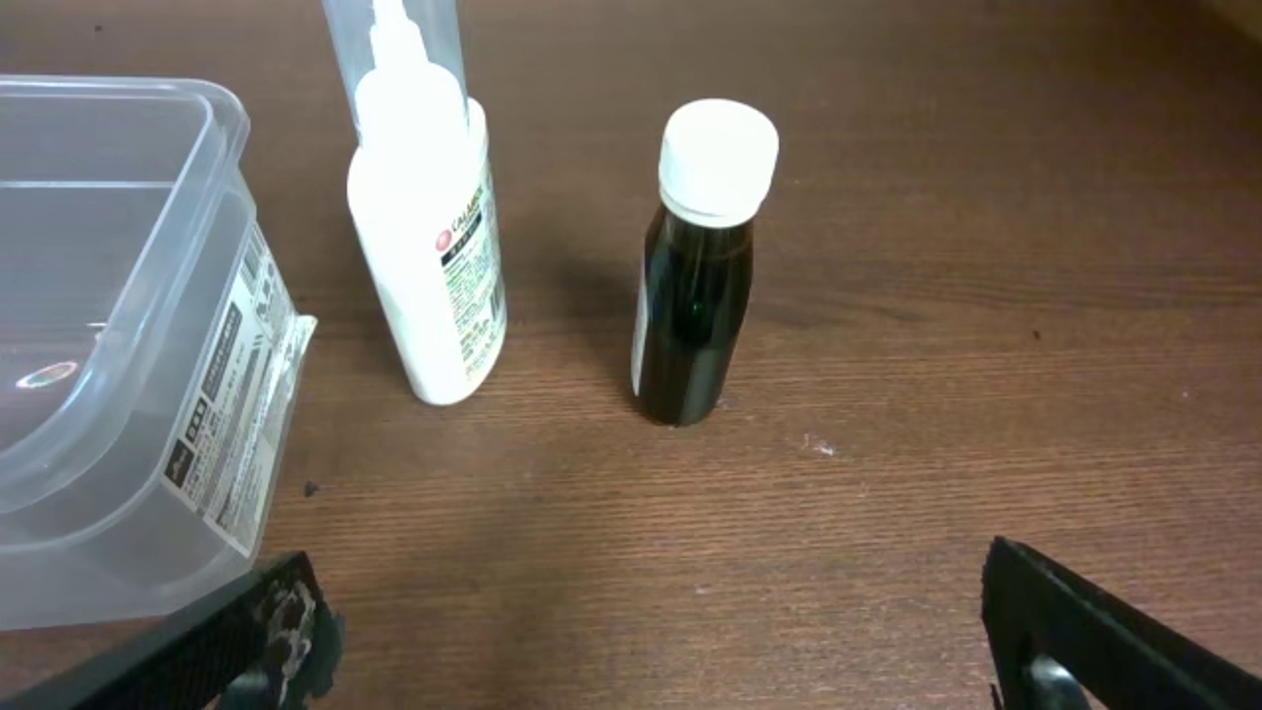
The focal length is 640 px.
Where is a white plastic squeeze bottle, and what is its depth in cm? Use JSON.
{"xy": [419, 184], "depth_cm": 16.8}
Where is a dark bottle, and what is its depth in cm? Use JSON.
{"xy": [720, 146], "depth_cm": 16.3}
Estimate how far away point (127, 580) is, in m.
0.168
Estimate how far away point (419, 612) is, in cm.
19.5
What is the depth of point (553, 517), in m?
0.216
